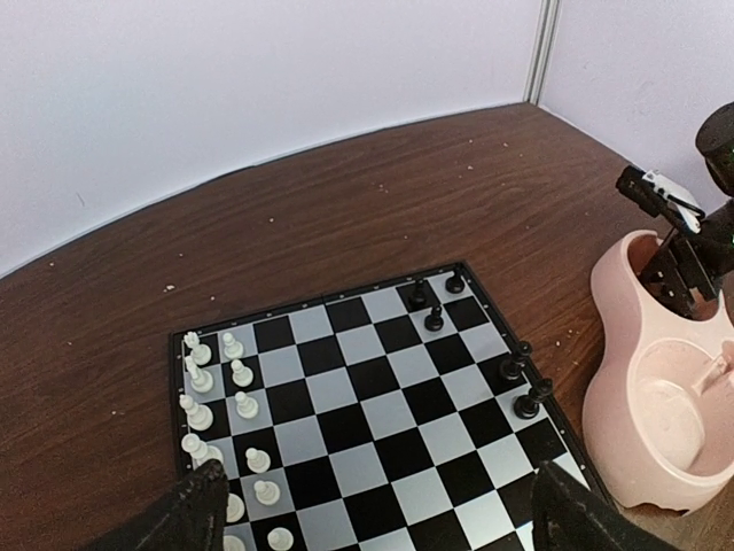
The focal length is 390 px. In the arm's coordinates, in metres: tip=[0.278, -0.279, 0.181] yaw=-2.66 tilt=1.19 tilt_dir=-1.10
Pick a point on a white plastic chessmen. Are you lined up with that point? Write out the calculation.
White plastic chessmen: pixel (200, 418)
Going straight down, the gripper lands at: (375, 543)
Gap right in the image ≈ -0.126 m
Gap up in the image ≈ 0.075 m
Image right, in the arm's axes = (cos(yaw), sin(yaw)) = (cos(-2.66), sin(-2.66)) = (-0.886, -0.463)
Image up, in the arm's axes = (-sin(yaw), cos(yaw)) = (0.463, -0.886)
Move = gap right × image right + gap up × image up = -0.126 × (-0.886, -0.463) + 0.075 × (0.463, -0.886) = (0.146, -0.008) m
Target = tip + move = (0.278, -0.279) + (0.146, -0.008) = (0.424, -0.287) m
Distance to move = √(0.146² + (-0.008)²) = 0.146 m
Lined up (within 0.02 m)? 0.146 ≥ 0.02, so no
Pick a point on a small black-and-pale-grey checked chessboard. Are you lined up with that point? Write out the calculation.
Small black-and-pale-grey checked chessboard: pixel (391, 433)
Going straight down, the gripper lands at: (375, 543)
Gap right in the image ≈ 0.010 m
Gap up in the image ≈ 0.076 m
Image right, in the arm's axes = (cos(yaw), sin(yaw)) = (cos(-2.66), sin(-2.66)) = (-0.886, -0.463)
Image up, in the arm's axes = (-sin(yaw), cos(yaw)) = (0.463, -0.886)
Move = gap right × image right + gap up × image up = 0.010 × (-0.886, -0.463) + 0.076 × (0.463, -0.886) = (0.026, -0.072) m
Target = tip + move = (0.278, -0.279) + (0.026, -0.072) = (0.304, -0.351) m
Distance to move = √(0.026² + (-0.072)²) = 0.077 m
Lined up (within 0.02 m)? 0.077 ≥ 0.02, so no
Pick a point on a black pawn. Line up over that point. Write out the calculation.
Black pawn: pixel (525, 406)
Going straight down, the gripper lands at: (375, 543)
Gap right in the image ≈ 0.108 m
Gap up in the image ≈ 0.089 m
Image right, in the arm's axes = (cos(yaw), sin(yaw)) = (cos(-2.66), sin(-2.66)) = (-0.886, -0.463)
Image up, in the arm's axes = (-sin(yaw), cos(yaw)) = (0.463, -0.886)
Move = gap right × image right + gap up × image up = 0.108 × (-0.886, -0.463) + 0.089 × (0.463, -0.886) = (-0.054, -0.129) m
Target = tip + move = (0.278, -0.279) + (-0.054, -0.129) = (0.224, -0.408) m
Distance to move = √((-0.054)² + (-0.129)²) = 0.140 m
Lined up to begin with (within 0.02 m)? 0.140 ≥ 0.02, so no
